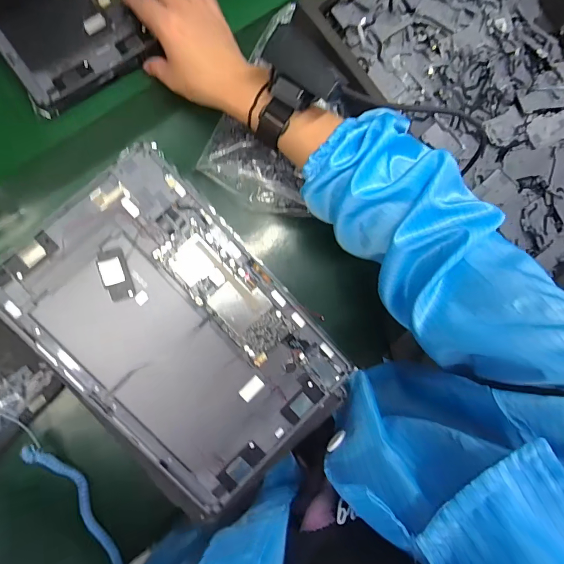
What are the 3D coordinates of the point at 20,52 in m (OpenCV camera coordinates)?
(-0.257, -0.225, 0.348)

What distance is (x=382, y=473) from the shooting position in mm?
228

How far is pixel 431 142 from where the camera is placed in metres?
0.398

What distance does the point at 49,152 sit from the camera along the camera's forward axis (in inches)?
14.16

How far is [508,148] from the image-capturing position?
0.403 metres

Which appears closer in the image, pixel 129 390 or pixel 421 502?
pixel 421 502

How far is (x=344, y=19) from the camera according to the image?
0.386 meters

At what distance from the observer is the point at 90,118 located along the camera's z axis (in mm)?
368

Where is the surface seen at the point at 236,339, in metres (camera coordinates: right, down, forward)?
(-0.037, 0.047, 0.297)

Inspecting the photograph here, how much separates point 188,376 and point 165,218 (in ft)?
0.421

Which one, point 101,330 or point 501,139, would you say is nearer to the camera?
point 101,330

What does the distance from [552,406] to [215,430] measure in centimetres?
22.8

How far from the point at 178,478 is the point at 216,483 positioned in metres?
0.031

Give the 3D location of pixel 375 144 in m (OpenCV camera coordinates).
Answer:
(0.074, -0.109, 0.291)

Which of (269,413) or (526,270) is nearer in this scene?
(526,270)

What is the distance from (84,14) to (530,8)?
50.5 centimetres

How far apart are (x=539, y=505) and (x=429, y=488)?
0.196ft

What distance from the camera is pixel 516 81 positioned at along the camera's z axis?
0.413 m

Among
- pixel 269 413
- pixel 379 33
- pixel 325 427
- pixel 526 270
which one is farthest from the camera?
pixel 379 33

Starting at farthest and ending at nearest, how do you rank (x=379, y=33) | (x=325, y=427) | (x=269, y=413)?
(x=379, y=33) → (x=325, y=427) → (x=269, y=413)

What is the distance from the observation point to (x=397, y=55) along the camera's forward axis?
0.388 m

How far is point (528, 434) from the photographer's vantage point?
21.4cm

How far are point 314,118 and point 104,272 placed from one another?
0.221m
